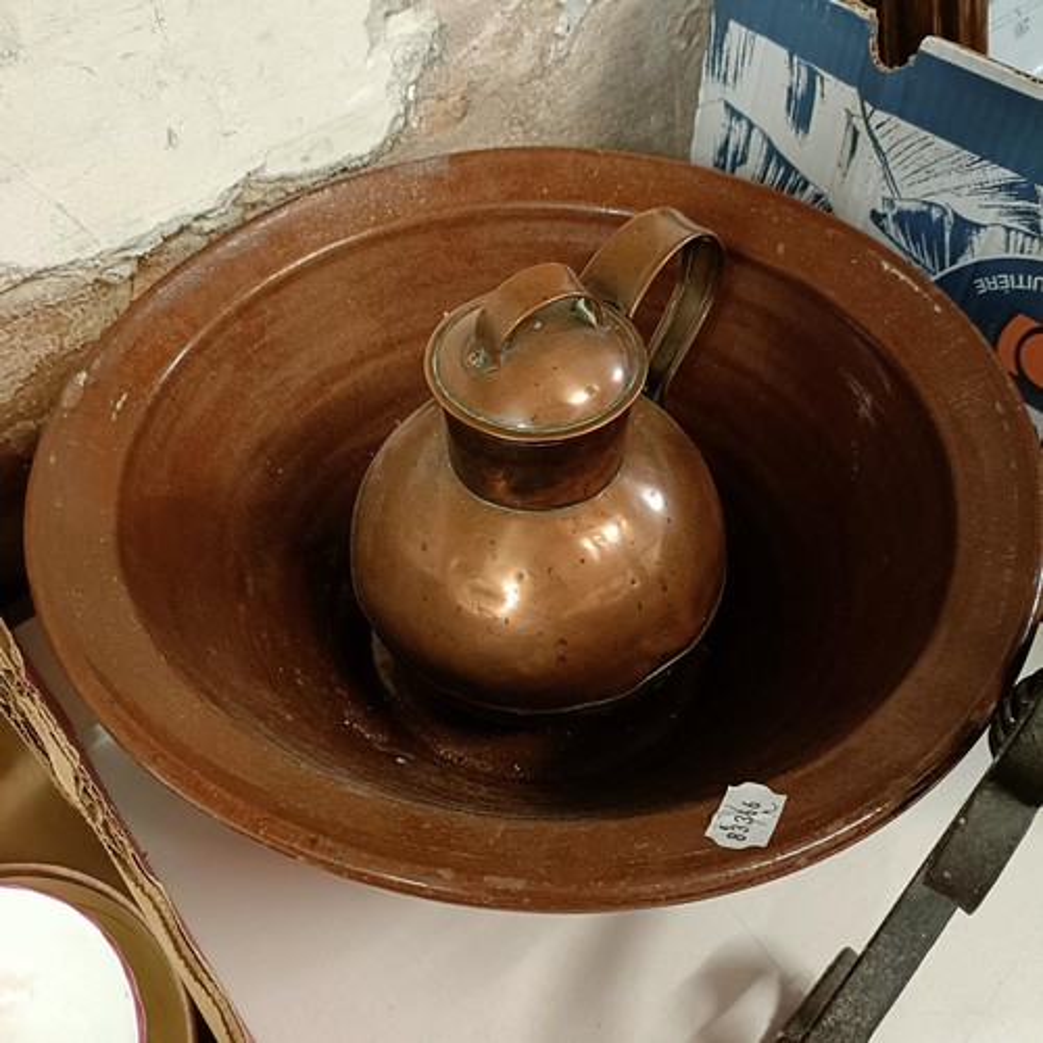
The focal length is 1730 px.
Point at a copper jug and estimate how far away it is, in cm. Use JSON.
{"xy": [551, 489], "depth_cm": 58.1}
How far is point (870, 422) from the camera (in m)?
0.65
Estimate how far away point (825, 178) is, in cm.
74.1
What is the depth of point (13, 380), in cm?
67.9
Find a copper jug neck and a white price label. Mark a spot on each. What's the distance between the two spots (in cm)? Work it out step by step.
Copper jug neck: at (537, 464), depth ≈ 56.7 cm
White price label: at (745, 816), depth ≈ 53.2 cm
Gap in the image plane ≈ 12.7 cm
Depth gap = 56.7 - 53.2 = 3.5 cm
Total distance = √(gap in the image plane² + depth gap²) = √(12.7² + 3.5²) = 13.2 cm
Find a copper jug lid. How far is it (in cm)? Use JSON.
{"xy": [537, 357], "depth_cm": 55.3}
